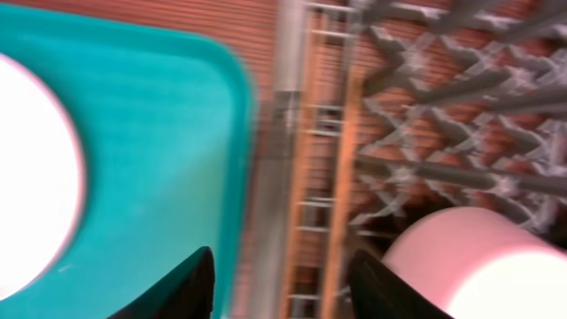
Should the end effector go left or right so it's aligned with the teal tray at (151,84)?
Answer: Left
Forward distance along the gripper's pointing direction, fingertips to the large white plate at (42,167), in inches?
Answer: 4.6 inches
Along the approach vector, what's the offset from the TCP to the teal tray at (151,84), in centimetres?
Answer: 14.9 centimetres
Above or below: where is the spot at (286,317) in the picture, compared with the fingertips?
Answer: Below
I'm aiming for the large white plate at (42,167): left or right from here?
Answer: Left
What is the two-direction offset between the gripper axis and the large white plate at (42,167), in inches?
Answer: Left: 7.1 inches; down: 0.9 inches
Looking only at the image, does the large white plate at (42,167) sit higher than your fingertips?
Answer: Yes
